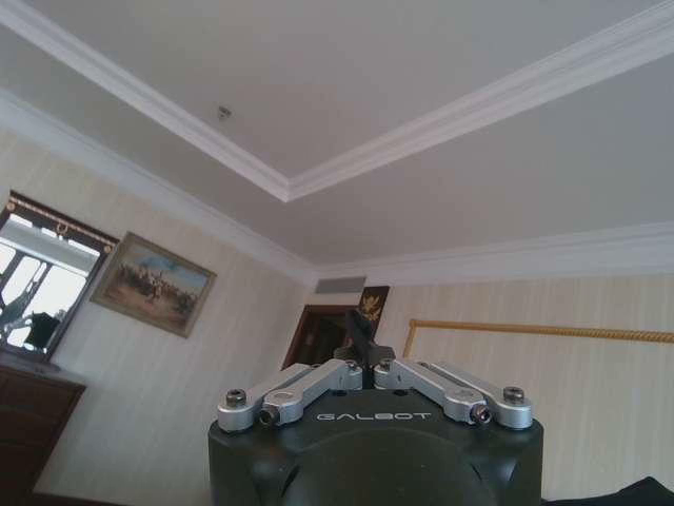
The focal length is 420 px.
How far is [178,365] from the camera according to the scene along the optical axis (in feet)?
11.07

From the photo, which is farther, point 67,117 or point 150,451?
point 150,451

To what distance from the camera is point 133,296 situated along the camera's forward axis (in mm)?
3212

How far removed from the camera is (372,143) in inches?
87.70

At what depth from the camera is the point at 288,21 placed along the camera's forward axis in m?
1.67

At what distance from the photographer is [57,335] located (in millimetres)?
2878

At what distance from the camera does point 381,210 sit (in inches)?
105.31

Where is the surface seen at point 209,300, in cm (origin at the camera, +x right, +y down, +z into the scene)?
(-111.9, 37.2, 357.0)

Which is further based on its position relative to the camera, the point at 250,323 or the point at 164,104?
the point at 250,323

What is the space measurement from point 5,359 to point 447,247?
286.1cm

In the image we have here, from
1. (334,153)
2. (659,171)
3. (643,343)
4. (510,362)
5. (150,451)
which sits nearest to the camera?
(659,171)

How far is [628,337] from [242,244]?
295.4 centimetres

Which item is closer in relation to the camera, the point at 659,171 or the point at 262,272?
the point at 659,171

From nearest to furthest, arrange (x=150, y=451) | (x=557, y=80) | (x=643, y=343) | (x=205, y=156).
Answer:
(x=557, y=80) < (x=643, y=343) < (x=205, y=156) < (x=150, y=451)

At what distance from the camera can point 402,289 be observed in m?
3.12

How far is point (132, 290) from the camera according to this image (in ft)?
10.54

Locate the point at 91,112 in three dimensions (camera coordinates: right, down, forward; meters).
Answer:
(-1.609, -0.943, 2.671)

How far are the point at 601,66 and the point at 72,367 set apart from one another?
3.50 metres

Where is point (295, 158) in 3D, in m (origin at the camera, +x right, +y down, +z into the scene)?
(-0.278, -0.630, 2.644)

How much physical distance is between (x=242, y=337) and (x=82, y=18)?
2568 mm

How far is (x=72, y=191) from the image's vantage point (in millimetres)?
3032

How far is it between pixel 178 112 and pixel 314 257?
183.8 centimetres

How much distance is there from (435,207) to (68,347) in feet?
8.90
